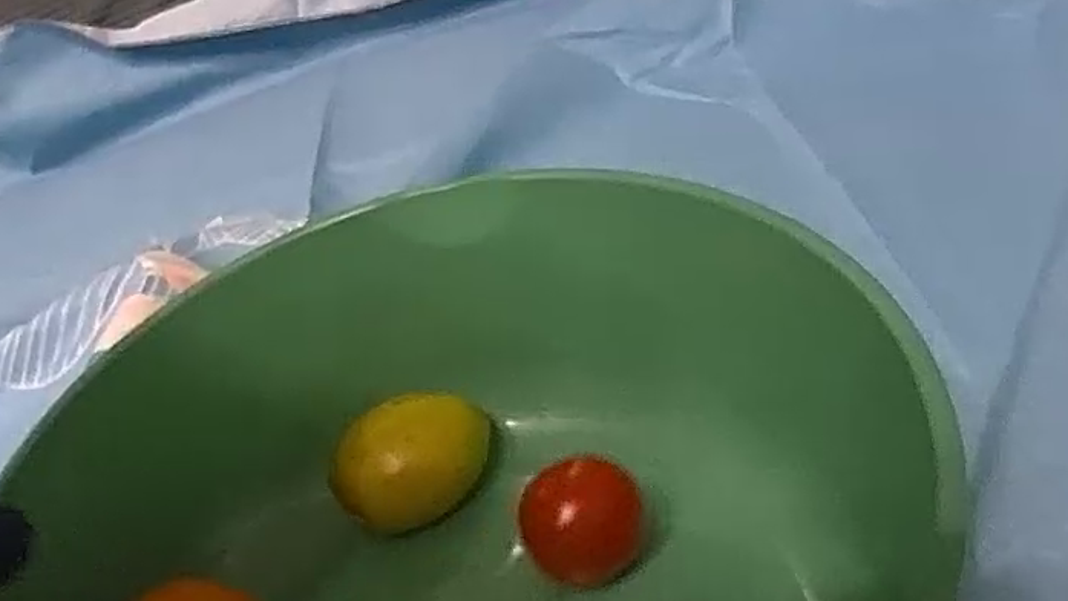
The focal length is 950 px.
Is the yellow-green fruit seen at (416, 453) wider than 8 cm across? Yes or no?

No.

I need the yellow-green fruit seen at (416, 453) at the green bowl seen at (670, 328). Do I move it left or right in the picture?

right

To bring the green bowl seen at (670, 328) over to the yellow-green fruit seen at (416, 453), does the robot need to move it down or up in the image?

down

